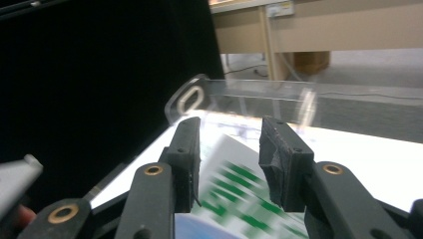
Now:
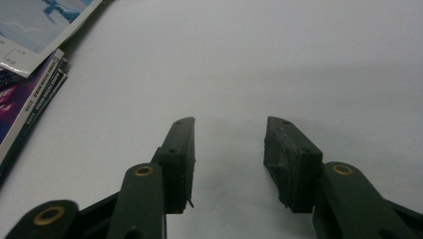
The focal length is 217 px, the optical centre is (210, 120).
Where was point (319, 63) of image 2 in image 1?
out of view
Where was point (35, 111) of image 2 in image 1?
out of view
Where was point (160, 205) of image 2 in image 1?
on the gripper
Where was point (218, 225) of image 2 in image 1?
out of view
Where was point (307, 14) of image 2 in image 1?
out of view
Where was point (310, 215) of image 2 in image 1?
on the gripper
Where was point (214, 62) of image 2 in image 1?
out of view
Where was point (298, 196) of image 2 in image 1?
on the gripper
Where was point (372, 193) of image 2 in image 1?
on the gripper
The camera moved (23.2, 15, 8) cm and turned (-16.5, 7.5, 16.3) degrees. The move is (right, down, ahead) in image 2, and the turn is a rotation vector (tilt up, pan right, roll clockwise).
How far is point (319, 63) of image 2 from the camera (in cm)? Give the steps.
Same point in image 1: out of view, so can't triangulate
Estimated depth: about 12.8 cm
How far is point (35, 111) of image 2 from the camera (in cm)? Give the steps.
Same point in image 1: out of view, so can't triangulate
Estimated depth: about 20.7 cm
